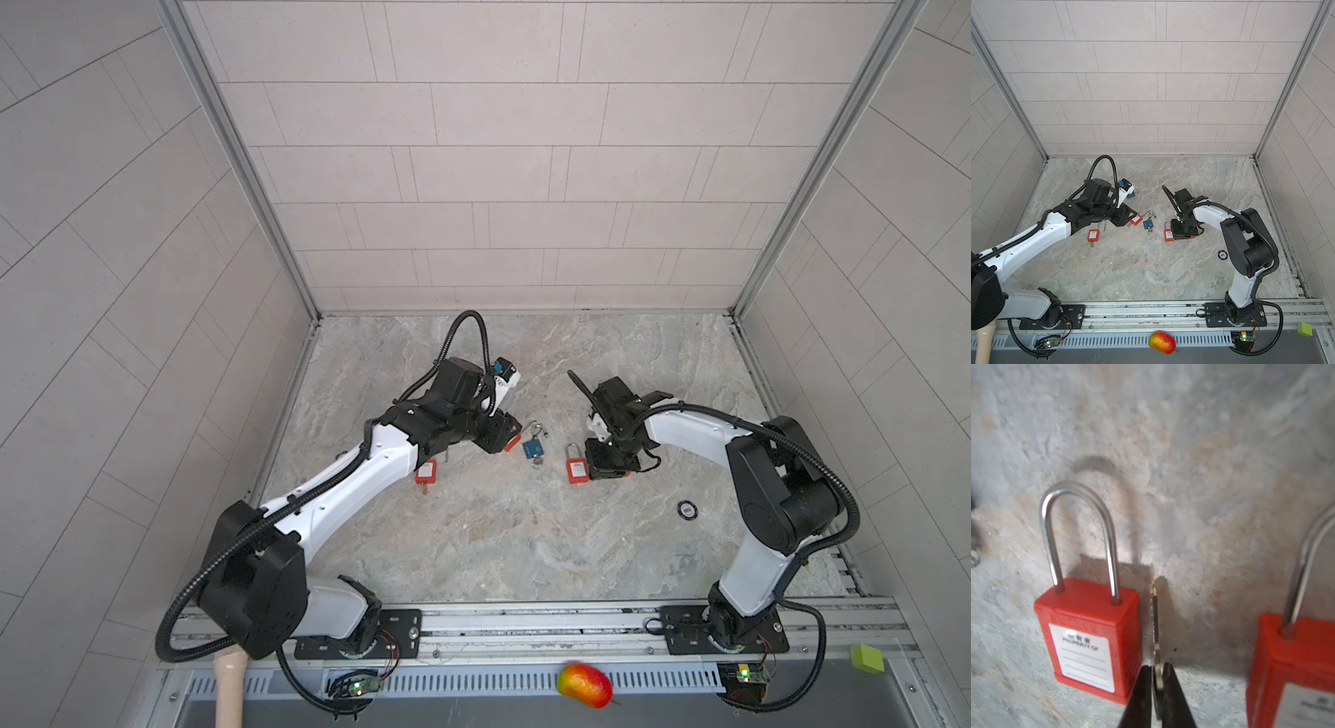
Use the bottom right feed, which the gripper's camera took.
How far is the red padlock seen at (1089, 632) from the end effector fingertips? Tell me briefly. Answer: 38 millimetres away.
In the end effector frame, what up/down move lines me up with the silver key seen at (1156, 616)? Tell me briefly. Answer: I'd say 30 millimetres up.
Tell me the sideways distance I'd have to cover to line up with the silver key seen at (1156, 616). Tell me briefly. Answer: Maybe 3 millimetres right.
